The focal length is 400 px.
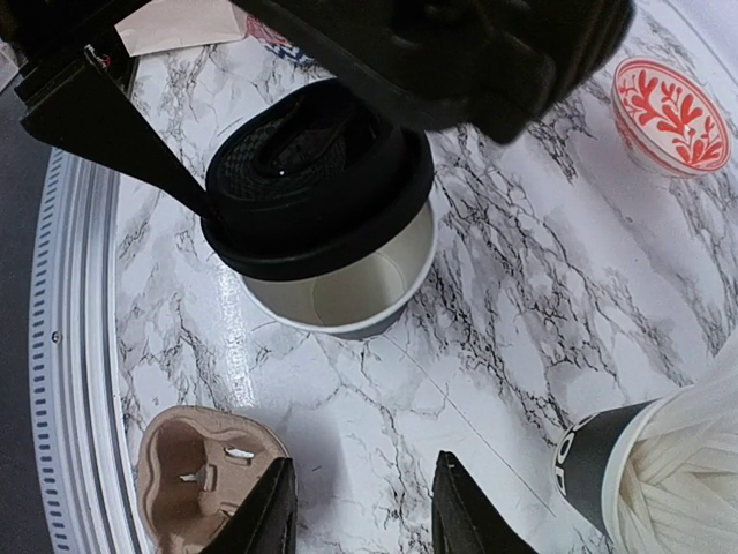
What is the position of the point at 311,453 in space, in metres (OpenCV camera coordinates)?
(-0.031, 0.115, 0.238)

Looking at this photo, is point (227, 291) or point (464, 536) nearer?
point (464, 536)

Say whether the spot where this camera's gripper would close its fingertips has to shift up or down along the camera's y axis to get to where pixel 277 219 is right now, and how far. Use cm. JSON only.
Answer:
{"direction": "up", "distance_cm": 6.7}

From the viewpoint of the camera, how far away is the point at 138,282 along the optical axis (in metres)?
0.292

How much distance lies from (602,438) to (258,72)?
0.401 m

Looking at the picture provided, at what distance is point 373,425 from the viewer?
240 mm

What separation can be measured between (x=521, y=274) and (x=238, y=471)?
9.26 inches

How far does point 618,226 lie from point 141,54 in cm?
55.0

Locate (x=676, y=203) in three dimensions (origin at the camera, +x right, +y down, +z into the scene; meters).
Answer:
(0.267, -0.060, 0.259)

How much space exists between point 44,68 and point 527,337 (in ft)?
0.896

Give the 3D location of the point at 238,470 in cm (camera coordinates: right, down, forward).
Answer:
(-8.2, 13.1, 23.7)

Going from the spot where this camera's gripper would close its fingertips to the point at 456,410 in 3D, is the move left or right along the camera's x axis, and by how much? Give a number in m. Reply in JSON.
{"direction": "right", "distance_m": 0.060}

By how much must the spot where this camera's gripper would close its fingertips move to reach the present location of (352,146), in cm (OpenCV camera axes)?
(-0.4, -9.5, 3.5)

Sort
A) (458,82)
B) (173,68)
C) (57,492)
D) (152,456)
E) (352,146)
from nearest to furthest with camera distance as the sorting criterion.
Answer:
(458,82) → (352,146) → (152,456) → (57,492) → (173,68)

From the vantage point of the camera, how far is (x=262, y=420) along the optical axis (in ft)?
0.815

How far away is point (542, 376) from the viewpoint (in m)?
0.236

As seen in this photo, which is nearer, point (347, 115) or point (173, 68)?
point (347, 115)

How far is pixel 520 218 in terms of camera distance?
27.1 centimetres

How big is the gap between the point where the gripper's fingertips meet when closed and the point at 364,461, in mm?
155

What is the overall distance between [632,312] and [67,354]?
460 millimetres

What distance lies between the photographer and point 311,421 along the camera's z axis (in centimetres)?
24.5

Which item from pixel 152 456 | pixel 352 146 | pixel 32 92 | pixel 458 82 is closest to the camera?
pixel 458 82

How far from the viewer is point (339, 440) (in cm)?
23.9

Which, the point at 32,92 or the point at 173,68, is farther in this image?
the point at 173,68

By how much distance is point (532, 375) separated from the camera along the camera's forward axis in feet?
0.777

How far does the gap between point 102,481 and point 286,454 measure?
190 mm

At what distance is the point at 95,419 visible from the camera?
0.263 meters
